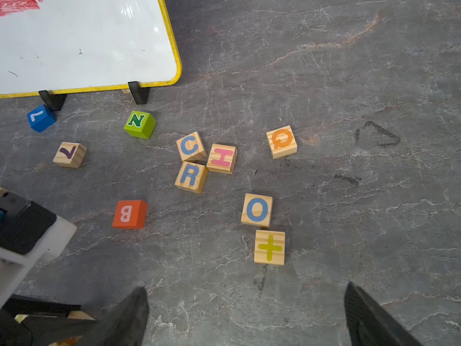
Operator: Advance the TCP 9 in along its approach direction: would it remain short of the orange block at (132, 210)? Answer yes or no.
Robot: no
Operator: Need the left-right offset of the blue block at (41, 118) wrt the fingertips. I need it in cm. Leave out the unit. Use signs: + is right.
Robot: -30.9
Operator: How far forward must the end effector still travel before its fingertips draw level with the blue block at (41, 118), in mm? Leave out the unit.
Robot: 275
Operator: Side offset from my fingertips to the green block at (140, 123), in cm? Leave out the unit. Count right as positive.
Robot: -14.1
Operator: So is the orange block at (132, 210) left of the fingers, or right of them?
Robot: left
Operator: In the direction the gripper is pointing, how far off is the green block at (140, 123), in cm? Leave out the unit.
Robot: 23.5
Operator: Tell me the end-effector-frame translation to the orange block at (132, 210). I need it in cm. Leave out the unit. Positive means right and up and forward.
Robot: [-13.2, -6.6, 15.3]
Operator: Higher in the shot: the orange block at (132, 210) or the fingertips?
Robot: the orange block at (132, 210)
